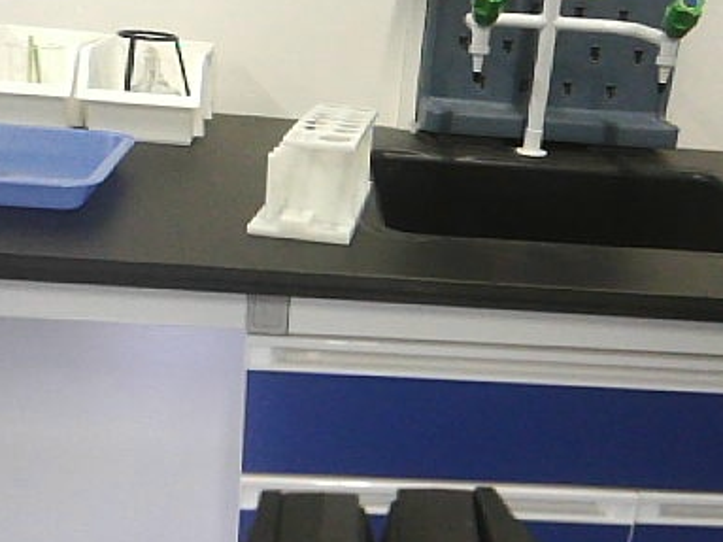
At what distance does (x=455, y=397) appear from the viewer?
870mm

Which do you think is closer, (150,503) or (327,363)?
(327,363)

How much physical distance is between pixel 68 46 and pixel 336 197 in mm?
548

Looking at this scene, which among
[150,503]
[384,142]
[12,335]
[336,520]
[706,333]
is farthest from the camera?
[384,142]

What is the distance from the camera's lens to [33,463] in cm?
126.4

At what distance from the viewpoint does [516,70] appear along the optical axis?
4.782 ft

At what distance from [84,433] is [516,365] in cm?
66.0

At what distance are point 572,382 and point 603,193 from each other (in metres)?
0.527

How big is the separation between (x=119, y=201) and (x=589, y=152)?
2.433 feet

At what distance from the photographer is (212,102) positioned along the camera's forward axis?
1457mm

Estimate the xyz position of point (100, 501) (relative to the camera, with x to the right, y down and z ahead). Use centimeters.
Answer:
(-35.9, 31.9, 128.7)

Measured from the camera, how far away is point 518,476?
0.900m

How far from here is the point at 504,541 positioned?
10.5 cm

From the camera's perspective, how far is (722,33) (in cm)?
148.4

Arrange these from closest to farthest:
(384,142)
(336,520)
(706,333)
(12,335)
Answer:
(336,520), (706,333), (12,335), (384,142)

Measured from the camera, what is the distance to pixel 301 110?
59.02 inches

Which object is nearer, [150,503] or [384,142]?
[150,503]

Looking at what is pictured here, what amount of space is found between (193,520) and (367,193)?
57.4cm

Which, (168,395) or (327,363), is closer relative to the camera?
(327,363)

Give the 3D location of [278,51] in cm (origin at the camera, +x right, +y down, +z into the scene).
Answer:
(-12.8, -33.9, 147.0)

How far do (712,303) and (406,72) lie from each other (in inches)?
30.71

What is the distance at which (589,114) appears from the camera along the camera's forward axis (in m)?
1.453

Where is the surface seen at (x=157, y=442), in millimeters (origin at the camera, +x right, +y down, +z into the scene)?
(-275, 234, 1263)
